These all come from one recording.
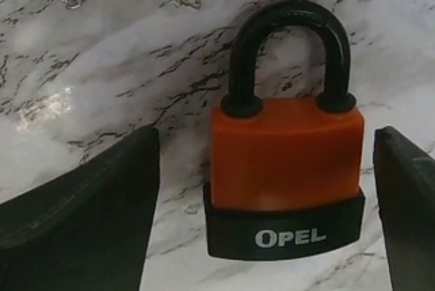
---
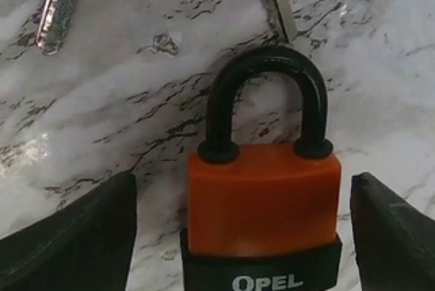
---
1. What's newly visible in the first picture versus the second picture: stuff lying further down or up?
down
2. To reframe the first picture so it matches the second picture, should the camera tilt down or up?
up
